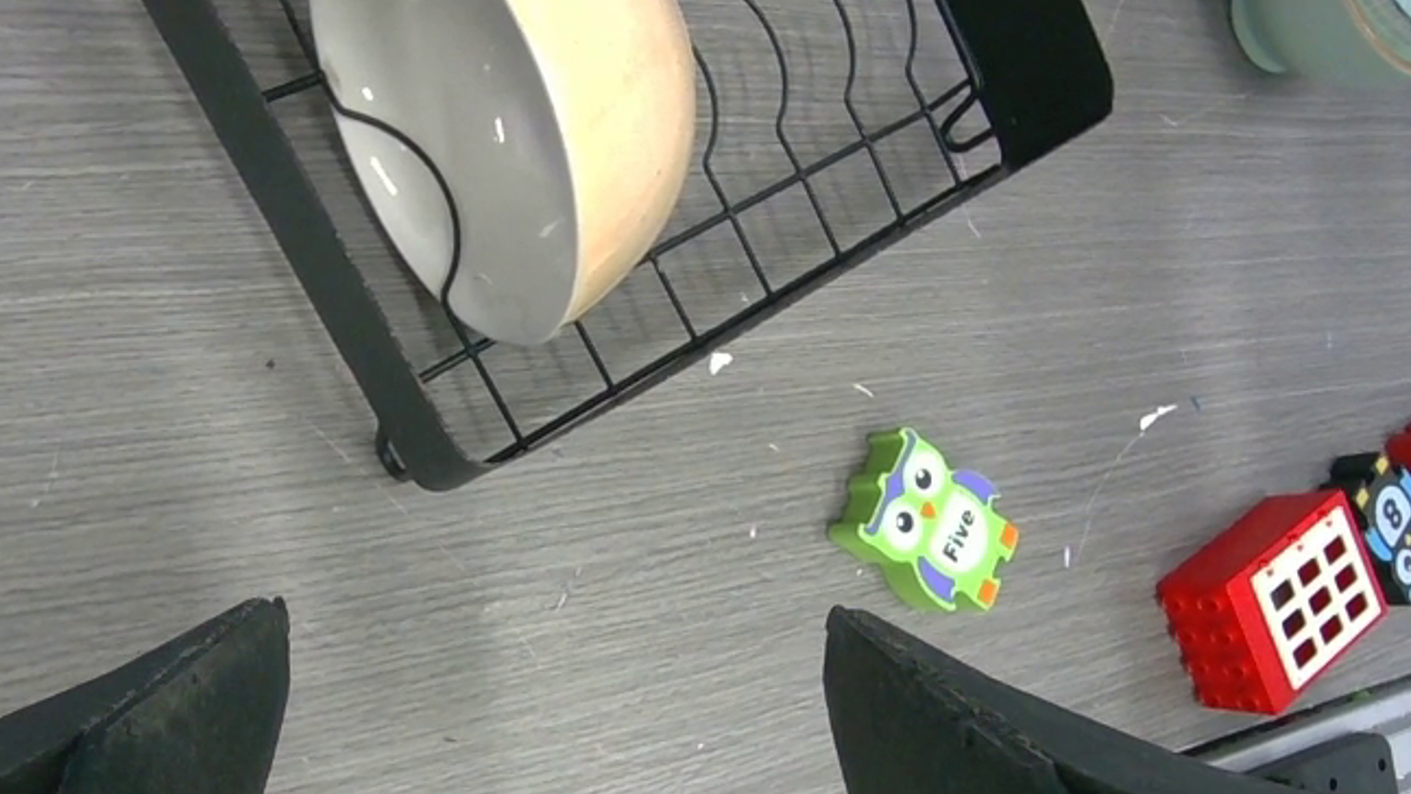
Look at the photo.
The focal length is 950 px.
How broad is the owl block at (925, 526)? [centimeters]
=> 6.8 centimeters or so.
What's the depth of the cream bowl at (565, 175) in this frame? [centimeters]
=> It's about 19.8 centimeters away.
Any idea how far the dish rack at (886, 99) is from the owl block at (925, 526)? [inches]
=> Close to 6.6 inches.
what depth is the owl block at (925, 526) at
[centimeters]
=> Depth: 35.0 centimeters.
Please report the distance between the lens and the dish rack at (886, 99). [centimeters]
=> About 36.4 centimeters.
